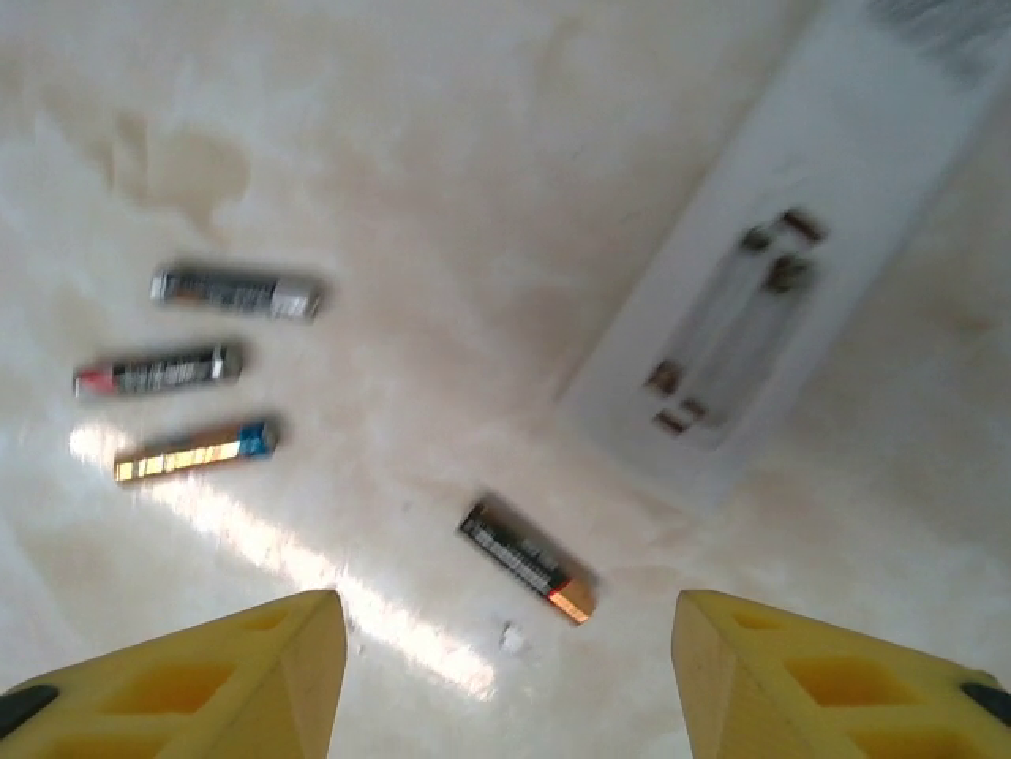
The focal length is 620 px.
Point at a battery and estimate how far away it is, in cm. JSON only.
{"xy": [237, 441], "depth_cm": 17.0}
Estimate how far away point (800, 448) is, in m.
0.171
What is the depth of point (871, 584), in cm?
17.4
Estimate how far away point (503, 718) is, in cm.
18.0
